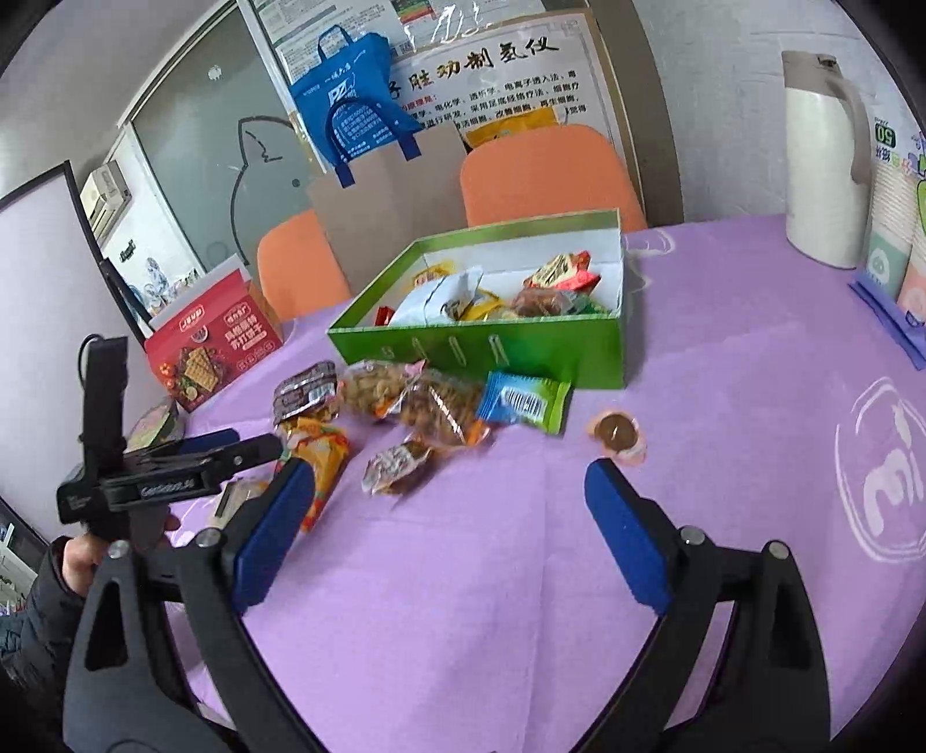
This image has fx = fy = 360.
Q: Going from the red cracker box at <230, 328> to the green box at <580, 351>, what are the camera-frame left/right, up/down and forward/back distances?
A: right by 17.4 inches / down by 1.9 inches / back by 10.1 inches
Q: Using the wrist camera's axes, express the position of the brown paper bag at <397, 200> relative to the green box at <580, 351> as left/right, up/down and forward/back distances.
A: left by 8.4 inches / up by 15.3 inches / forward by 21.9 inches
Q: With respect to the picture, does the green pea packet head down or up to reach the brown paper bag at <397, 200>?
A: up
Q: With respect to the green pea packet, is the red cracker box at <230, 328> on the right or the left as seen in the photo?
A: left
Q: which direction in depth does the brown paper bag at <397, 200> travel to get to the green pea packet: farther from the camera or closer to it?
A: closer
